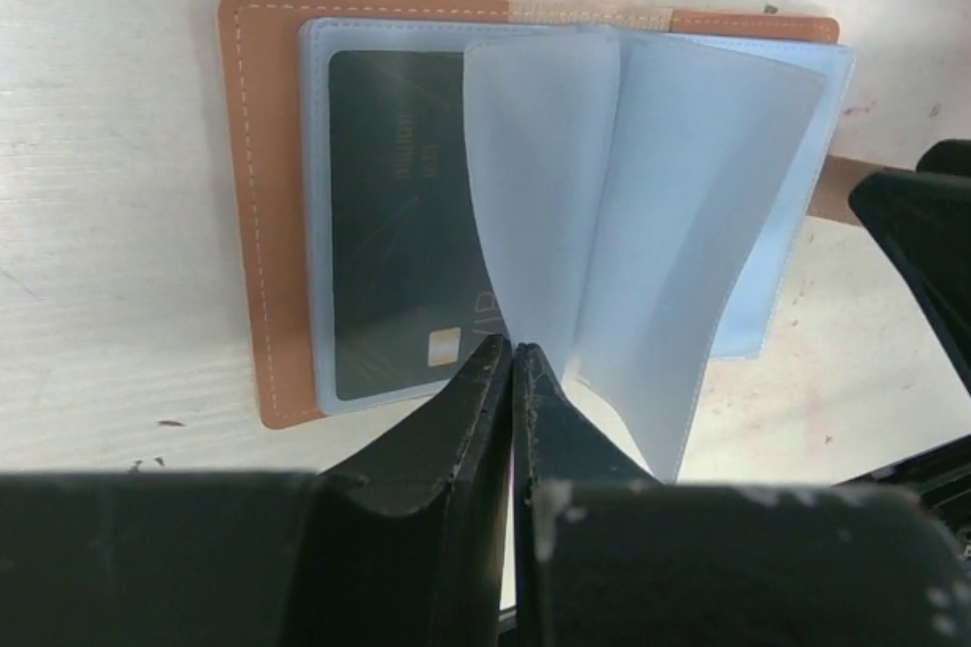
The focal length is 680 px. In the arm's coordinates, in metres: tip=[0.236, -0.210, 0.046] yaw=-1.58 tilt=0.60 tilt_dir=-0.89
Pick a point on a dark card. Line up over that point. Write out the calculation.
Dark card: at (413, 299)
Spot straight below the gripper: (453, 280)
Offset right in the picture ≈ -0.011 m
Offset up in the picture ≈ -0.003 m
Picture right, in the arm's axes = (cos(yaw), sin(yaw)) = (cos(-1.58), sin(-1.58)) = (-0.009, -1.000)
Picture up, in the arm's axes = (-sin(yaw), cos(yaw)) = (1.000, -0.009)
Move = offset right × picture right + offset up × picture up = -0.011 × (-0.009, -1.000) + (-0.003) × (1.000, -0.009) = (-0.003, 0.011) m
Target = tip + move = (0.236, -0.210) + (-0.003, 0.011) = (0.233, -0.199) m
Distance to move = √((-0.003)² + 0.011²) = 0.011 m
Lined up already (within 0.02 m)? 0.011 < 0.02, so yes
